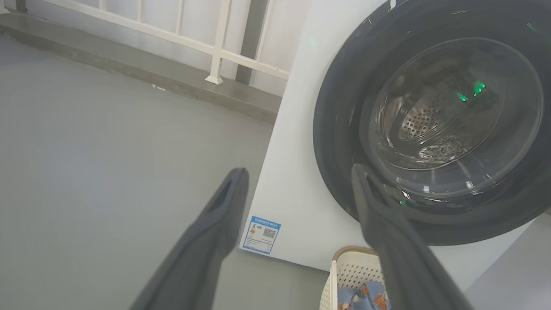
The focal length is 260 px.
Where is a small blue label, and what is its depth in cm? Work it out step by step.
Pixel: (263, 228)
Edge pixels: (247, 231), (275, 240)
Span in pixels = √((275 − 247)² + (240 − 231)²) = 29 px
Physical span ≈ 6.6 cm
Distance from the camera = focal length × physical span / span in pixels = 260 × 6.6 / 29 = 59.2 cm
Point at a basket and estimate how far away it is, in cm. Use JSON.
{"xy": [356, 266], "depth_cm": 61.0}
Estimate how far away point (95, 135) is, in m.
0.846
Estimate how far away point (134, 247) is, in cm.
57.3
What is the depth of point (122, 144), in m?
0.850
